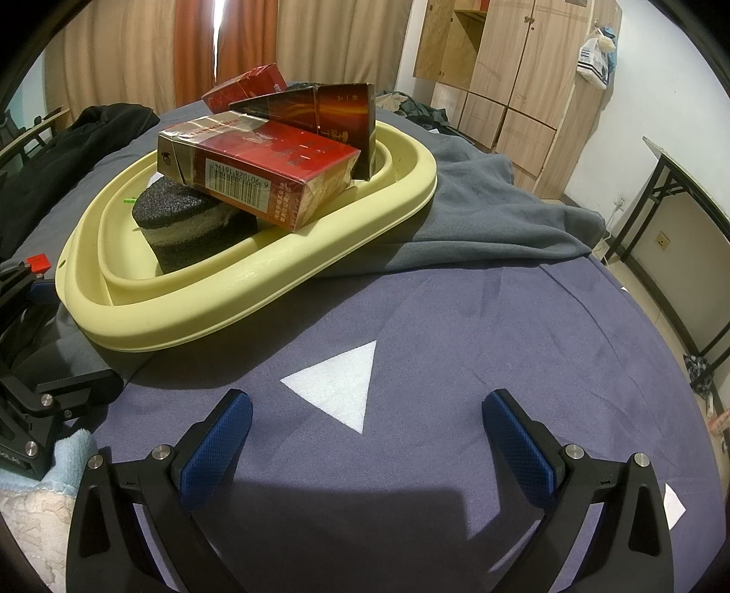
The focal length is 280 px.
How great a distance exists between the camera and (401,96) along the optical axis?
1.45 meters

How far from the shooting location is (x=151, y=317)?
0.08m

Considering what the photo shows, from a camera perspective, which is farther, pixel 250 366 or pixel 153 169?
pixel 153 169

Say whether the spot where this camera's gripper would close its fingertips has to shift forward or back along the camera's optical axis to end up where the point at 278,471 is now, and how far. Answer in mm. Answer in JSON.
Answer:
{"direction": "back", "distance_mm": 39}

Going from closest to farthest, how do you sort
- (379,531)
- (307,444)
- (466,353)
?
(379,531), (307,444), (466,353)

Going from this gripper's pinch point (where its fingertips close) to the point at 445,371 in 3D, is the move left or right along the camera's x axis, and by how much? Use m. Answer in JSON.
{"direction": "right", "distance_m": 0.037}

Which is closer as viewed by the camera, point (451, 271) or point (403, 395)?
point (403, 395)

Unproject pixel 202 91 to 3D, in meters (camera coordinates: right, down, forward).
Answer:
(-0.663, -0.887, 0.748)

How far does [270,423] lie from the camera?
0.10 metres

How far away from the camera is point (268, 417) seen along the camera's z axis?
104 millimetres

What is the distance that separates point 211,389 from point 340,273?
0.09 metres

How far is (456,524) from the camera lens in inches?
3.19

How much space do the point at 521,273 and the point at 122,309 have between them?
0.22m

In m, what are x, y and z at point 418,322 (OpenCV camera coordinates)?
(0.028, 0.008, 0.143)

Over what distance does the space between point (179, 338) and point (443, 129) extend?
1860mm

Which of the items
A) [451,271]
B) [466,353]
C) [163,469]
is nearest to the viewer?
[163,469]

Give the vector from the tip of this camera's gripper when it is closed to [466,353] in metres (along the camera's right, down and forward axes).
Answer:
(0.050, -0.014, 0.004)

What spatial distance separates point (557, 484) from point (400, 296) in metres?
0.12

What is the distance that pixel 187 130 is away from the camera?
0.327 feet

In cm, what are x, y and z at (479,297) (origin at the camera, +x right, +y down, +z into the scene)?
(6.9, -0.6, 15.9)

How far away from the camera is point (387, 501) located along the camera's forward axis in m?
0.09

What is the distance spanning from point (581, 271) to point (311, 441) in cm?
22.8

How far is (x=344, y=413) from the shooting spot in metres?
0.11

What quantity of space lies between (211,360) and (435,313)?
0.383ft

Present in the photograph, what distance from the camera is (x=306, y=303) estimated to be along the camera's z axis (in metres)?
0.14

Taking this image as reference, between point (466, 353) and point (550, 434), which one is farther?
point (466, 353)

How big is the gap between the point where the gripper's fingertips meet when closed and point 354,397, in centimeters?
1.6
